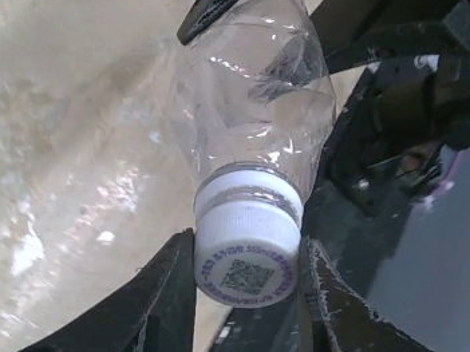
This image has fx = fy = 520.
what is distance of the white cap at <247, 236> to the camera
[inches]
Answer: 5.1in
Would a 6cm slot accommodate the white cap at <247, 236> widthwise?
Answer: yes
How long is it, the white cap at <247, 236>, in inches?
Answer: 1.5in
